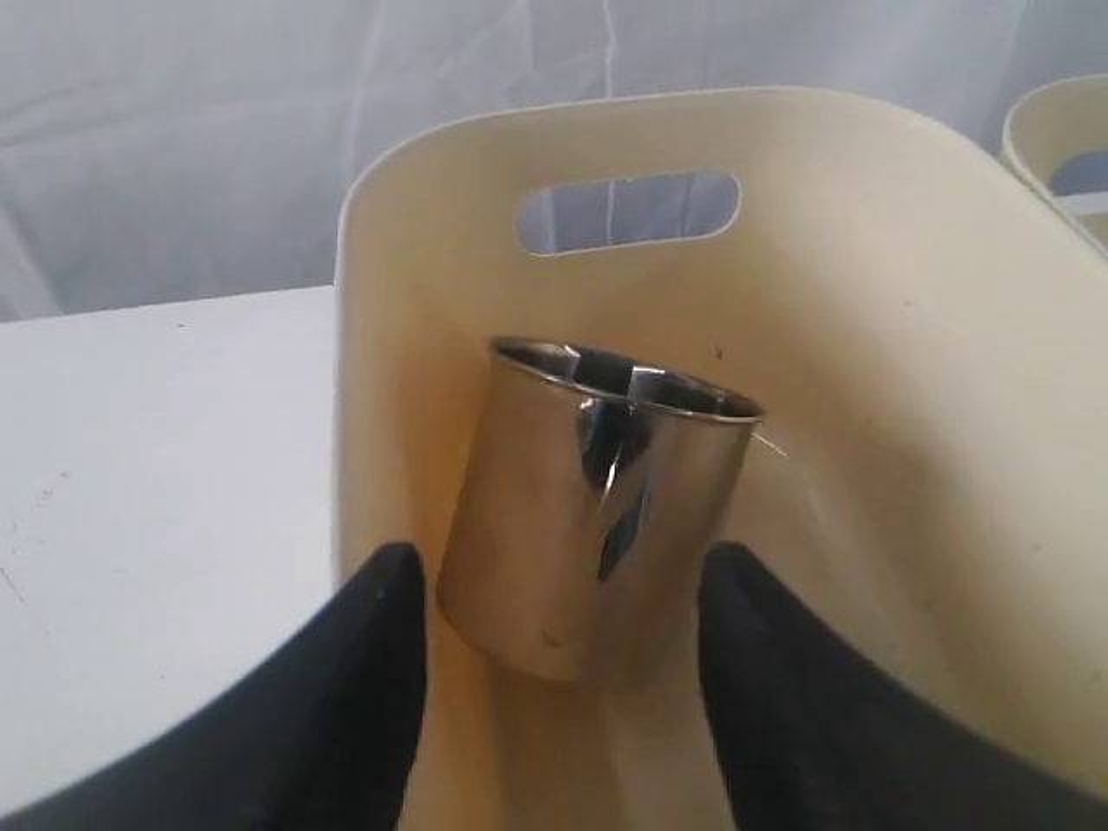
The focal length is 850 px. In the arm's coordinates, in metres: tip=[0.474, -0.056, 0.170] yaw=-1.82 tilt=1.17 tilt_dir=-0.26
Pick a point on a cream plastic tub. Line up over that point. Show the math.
Cream plastic tub: at (909, 310)
Going straight down, the gripper lands: below the image
Offset right in the image ≈ 0.112 m
Offset up in the image ≈ 0.144 m
Image right, in the arm's axes = (cos(yaw), sin(yaw)) = (cos(-1.82), sin(-1.82)) = (-0.247, -0.969)
Image up, in the arm's axes = (-sin(yaw), cos(yaw)) = (0.969, -0.247)
Move = offset right × image right + offset up × image up = 0.112 × (-0.247, -0.969) + 0.144 × (0.969, -0.247) = (0.112, -0.144) m
New position = tip + move = (0.474, -0.056) + (0.112, -0.144) = (0.586, -0.200) m
Distance to move = √(0.112² + (-0.144)²) = 0.182 m
Lined up before the move (within 0.02 m)? 0.182 ≥ 0.02, so no
